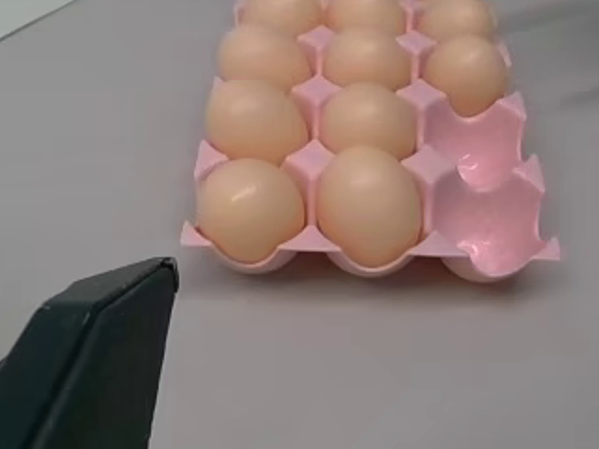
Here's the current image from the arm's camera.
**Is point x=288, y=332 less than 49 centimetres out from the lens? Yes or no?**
Yes

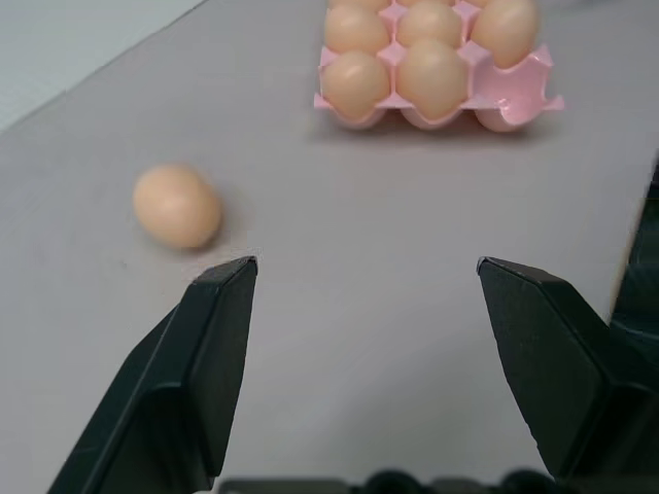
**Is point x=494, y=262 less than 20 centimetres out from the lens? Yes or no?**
Yes

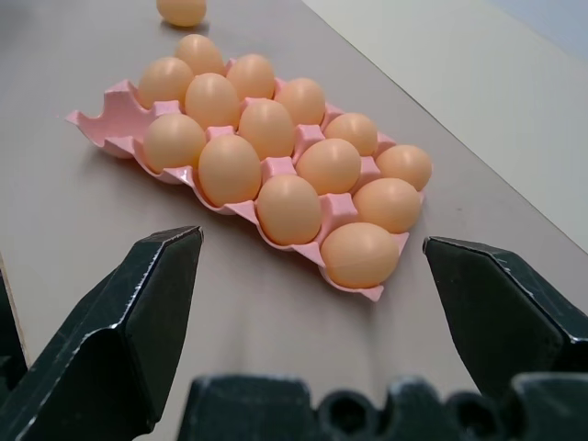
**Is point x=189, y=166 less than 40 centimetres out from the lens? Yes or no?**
Yes

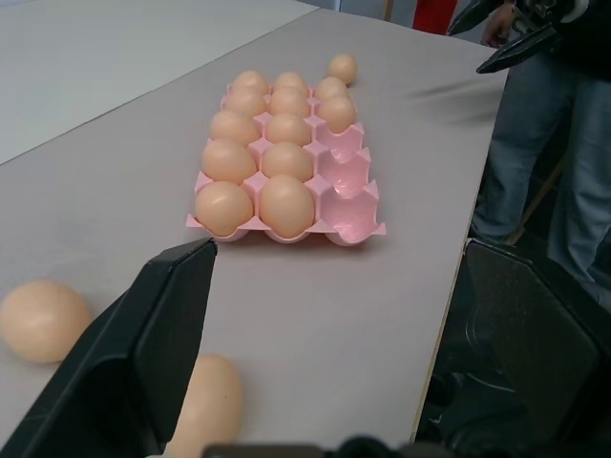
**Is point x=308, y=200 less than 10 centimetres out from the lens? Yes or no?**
No

